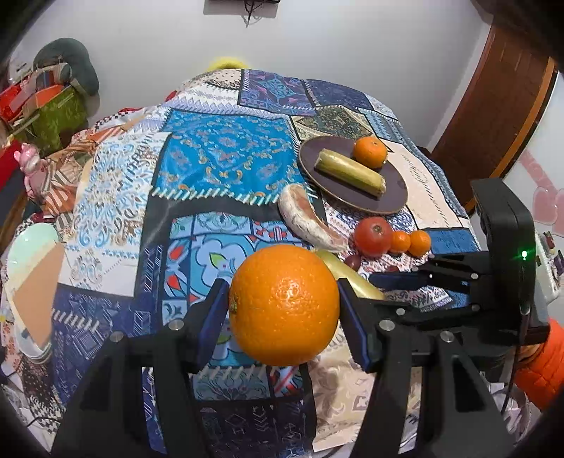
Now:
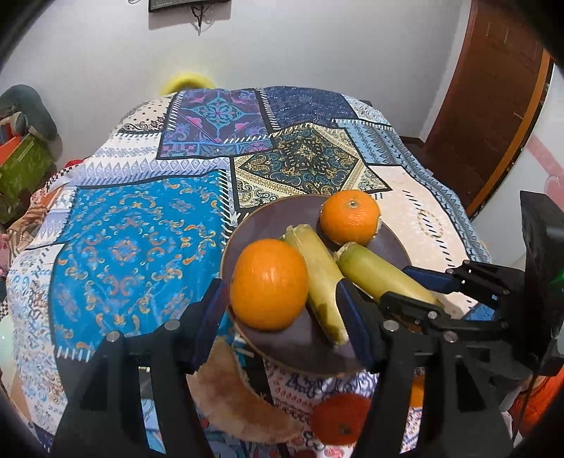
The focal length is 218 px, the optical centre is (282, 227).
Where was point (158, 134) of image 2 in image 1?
[236, 91]
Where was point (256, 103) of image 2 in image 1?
[302, 88]
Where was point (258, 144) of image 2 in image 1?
[306, 112]
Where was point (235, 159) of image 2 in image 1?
[292, 117]
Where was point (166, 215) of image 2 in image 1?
[253, 132]
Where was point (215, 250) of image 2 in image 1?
[292, 150]
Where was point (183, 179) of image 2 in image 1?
[259, 119]
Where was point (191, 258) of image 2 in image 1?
[278, 150]
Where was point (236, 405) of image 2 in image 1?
[310, 215]
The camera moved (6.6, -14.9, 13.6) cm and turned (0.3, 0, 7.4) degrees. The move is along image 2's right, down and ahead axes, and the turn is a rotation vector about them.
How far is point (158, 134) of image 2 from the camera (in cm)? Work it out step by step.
Match in image 1: (236, 91)
Lens distortion: too large to triangulate
Depth by eye ≈ 31.3 cm
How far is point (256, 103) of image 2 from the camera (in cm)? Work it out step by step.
Match in image 1: (302, 88)
Lens distortion: too large to triangulate
Depth by eye ≈ 43.0 cm
